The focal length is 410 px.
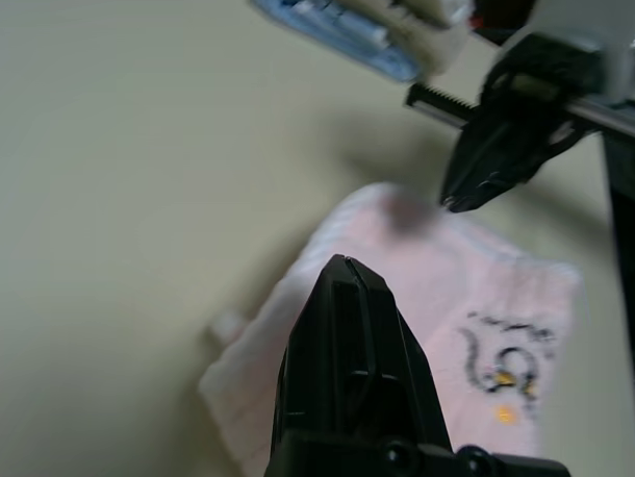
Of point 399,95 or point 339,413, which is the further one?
point 399,95

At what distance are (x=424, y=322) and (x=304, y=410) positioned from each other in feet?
0.458

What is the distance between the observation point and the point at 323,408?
7.3cm

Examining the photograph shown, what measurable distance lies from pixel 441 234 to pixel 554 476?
17.7 centimetres

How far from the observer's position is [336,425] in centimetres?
7.2

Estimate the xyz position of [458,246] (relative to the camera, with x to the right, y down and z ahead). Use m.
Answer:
(0.079, 0.004, 0.230)

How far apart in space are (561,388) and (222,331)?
6.92 inches

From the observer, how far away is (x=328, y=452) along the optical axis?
5.7cm

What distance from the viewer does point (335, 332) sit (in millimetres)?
89

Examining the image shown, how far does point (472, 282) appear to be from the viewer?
8.70 inches

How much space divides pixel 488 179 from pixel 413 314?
7.8cm

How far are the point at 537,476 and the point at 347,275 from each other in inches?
2.40

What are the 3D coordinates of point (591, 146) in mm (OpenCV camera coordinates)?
(259, -87, 387)

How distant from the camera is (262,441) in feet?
0.505

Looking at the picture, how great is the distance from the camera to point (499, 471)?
0.060 m

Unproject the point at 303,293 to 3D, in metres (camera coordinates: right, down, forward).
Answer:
(-0.006, 0.024, 0.183)

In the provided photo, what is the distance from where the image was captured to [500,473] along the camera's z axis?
60 mm

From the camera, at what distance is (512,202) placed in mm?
304

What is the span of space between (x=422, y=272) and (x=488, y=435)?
0.267 feet
